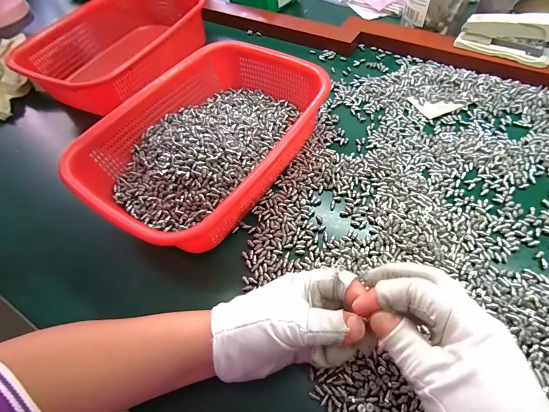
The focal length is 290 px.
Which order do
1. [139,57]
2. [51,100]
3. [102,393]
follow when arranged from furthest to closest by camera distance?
[51,100], [139,57], [102,393]

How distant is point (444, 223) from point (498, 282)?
7.2 cm

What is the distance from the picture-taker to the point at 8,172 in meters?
0.59

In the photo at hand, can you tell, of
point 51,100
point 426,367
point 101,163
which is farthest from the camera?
point 51,100

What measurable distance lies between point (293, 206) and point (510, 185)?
0.25m

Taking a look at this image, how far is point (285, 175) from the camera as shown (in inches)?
14.40

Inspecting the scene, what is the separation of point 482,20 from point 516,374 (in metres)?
0.47

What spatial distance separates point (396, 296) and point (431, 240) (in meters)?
0.14

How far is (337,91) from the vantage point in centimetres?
44.1

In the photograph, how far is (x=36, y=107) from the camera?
521mm

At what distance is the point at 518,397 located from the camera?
13.5 cm

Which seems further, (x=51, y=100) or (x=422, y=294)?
(x=51, y=100)

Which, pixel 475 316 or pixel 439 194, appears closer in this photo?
pixel 475 316

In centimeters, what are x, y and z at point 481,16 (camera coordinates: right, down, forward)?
(29.7, -27.2, 39.8)

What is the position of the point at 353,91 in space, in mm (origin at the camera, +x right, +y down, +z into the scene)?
(121, -174, 436)

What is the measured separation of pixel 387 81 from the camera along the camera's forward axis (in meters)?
0.43

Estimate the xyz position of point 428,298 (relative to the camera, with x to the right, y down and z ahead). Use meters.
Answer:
(0.092, 0.055, 0.169)

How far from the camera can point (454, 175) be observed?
33.5 cm

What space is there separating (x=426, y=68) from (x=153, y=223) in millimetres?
442

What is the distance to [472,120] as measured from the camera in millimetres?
376

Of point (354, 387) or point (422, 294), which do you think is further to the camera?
point (354, 387)

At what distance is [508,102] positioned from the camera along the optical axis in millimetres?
380

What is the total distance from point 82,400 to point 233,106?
1.188 ft
